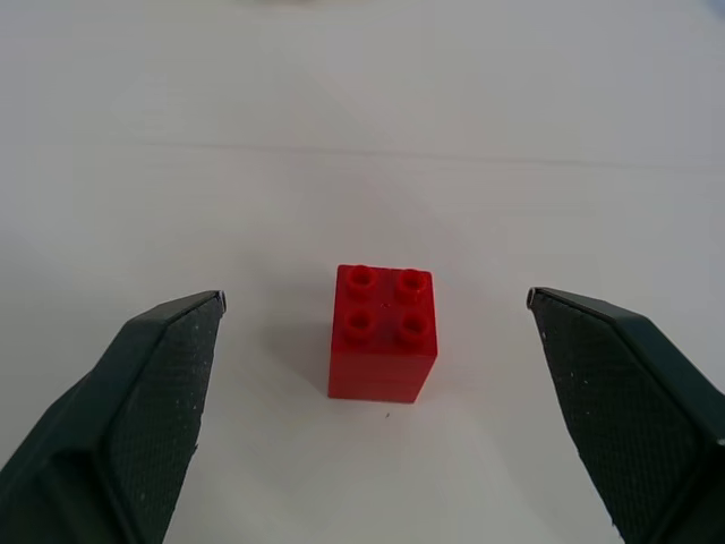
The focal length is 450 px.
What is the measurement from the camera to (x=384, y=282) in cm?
14.0

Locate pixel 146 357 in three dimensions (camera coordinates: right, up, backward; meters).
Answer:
(-0.031, -0.013, -0.066)

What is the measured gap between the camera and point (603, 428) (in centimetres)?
7.3

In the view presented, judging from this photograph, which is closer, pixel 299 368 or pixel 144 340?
pixel 144 340

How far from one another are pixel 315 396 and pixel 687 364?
111 millimetres

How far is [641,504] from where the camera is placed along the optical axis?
0.065 m

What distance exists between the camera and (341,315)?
133 millimetres

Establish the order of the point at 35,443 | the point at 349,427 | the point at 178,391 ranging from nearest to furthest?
the point at 35,443
the point at 178,391
the point at 349,427

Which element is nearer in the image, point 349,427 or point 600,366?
point 600,366

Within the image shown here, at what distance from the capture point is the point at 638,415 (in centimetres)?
6.5

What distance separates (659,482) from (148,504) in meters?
0.073

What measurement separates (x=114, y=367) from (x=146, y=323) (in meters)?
0.011

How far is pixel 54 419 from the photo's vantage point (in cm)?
5.8

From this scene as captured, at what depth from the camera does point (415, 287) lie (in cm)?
14.0

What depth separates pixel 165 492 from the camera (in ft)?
0.231

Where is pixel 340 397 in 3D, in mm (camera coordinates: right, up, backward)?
(-6, -43, -151)

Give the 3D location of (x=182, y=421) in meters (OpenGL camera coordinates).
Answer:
(-0.030, -0.026, -0.078)

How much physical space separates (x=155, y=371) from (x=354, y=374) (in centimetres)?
7.8

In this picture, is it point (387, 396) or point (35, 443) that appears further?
point (387, 396)

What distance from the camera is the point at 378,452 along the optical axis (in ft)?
0.467

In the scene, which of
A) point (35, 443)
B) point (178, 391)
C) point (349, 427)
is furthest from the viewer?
point (349, 427)

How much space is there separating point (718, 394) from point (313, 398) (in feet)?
0.376
